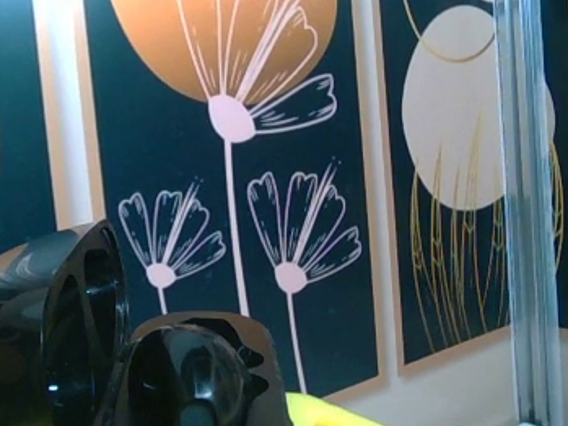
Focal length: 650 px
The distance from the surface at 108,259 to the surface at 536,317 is 0.885 metres.
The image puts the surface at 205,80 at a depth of 0.585 metres.
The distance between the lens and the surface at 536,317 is 0.893 metres.
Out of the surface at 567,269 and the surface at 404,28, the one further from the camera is the surface at 567,269.
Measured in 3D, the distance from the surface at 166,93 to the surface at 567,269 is 0.585 metres.
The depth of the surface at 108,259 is 0.091 metres.
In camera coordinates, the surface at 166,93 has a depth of 0.559 metres.
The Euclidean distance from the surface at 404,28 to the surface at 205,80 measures 0.281 metres.
